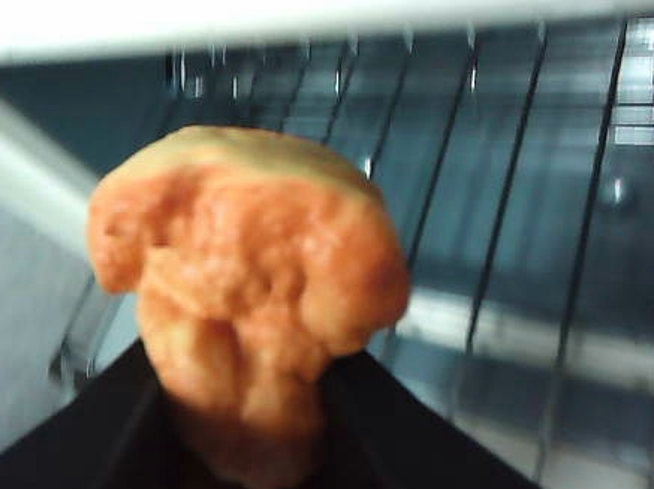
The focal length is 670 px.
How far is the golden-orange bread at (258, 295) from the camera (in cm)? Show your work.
Real span ≈ 3.6 cm
Opposite edges: (148, 354), (391, 226)
Span in pixels = √((391 - 148)² + (354 - 226)²) = 275 px
Depth = focal length · real span / span in pixels = 670 · 3.6 / 275 = 8.8 cm
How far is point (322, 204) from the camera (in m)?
0.088
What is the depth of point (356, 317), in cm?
8.5
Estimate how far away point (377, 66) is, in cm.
32.8
